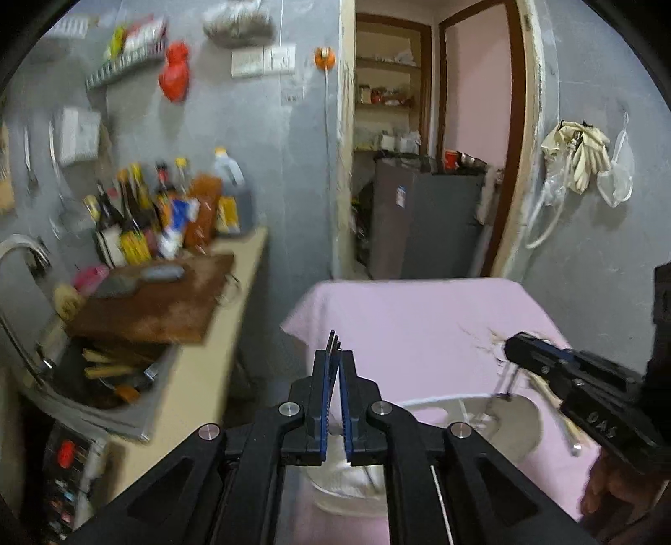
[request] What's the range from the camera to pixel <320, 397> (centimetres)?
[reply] 8.3 centimetres
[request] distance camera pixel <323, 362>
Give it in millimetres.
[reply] 106 millimetres
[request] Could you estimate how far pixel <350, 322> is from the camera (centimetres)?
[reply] 40.7 centimetres
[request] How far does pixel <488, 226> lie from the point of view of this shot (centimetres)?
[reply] 114.3 centimetres
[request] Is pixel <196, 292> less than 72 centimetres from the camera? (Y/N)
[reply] Y
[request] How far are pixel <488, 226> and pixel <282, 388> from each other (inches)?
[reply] 52.0 inches
